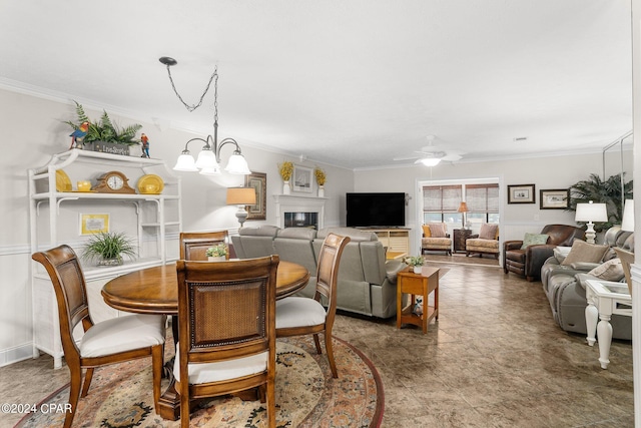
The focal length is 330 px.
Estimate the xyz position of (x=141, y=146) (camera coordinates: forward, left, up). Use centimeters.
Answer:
(366, 200, 75)

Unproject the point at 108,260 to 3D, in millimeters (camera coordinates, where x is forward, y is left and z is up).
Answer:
(3096, 2006, -436)

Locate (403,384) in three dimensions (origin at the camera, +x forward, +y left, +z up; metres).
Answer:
(2.34, -0.59, -1.22)

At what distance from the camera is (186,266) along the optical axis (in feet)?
4.66

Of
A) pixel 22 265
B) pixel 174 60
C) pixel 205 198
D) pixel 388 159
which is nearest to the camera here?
pixel 174 60

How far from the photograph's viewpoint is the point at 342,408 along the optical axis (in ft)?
6.73

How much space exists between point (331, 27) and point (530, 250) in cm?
521

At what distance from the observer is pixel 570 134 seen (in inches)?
191

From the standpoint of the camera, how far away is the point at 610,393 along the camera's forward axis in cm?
218

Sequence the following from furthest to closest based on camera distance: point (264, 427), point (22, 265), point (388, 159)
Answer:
point (388, 159) > point (22, 265) > point (264, 427)

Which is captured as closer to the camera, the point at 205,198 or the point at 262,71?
the point at 262,71

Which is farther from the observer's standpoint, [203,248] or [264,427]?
[203,248]

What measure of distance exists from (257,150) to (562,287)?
14.5 ft

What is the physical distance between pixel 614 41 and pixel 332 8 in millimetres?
1905

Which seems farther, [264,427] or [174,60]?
[174,60]

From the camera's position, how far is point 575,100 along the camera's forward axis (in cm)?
332

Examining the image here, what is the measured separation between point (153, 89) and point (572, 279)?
4.46 m

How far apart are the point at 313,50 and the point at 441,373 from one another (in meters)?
2.54

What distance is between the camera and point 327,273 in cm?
258

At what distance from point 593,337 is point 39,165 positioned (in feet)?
16.9

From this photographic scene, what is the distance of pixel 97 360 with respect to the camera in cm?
179

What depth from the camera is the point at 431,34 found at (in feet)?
6.75

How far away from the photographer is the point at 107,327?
6.48ft
